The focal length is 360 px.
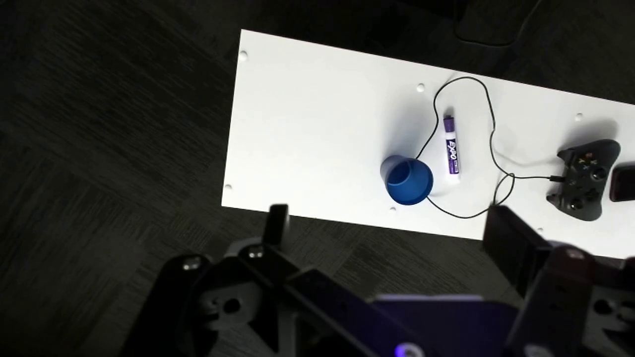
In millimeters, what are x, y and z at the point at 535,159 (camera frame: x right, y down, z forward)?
(393, -36, 664)

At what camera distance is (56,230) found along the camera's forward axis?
4.226ft

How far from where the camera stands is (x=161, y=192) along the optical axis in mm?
1282

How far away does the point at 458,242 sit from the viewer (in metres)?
1.454

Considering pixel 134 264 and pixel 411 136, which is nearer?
pixel 411 136

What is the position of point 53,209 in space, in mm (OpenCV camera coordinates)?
(-927, 108, 1270)

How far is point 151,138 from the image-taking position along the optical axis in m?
1.234

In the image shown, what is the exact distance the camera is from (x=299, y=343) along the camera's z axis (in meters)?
0.101

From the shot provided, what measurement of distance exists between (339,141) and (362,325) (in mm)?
567

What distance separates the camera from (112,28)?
1.141 m

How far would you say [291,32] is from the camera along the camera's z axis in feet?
3.863

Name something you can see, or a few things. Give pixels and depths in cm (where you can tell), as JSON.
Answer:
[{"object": "cap", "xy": [448, 123], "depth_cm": 63.0}, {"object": "cable", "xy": [466, 78]}]

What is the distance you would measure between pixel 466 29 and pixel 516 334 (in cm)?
132.1

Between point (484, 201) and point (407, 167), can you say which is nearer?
point (407, 167)

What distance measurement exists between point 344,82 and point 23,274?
1.413 metres

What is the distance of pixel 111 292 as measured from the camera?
1356mm

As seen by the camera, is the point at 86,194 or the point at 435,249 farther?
the point at 435,249

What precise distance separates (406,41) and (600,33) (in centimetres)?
66.2
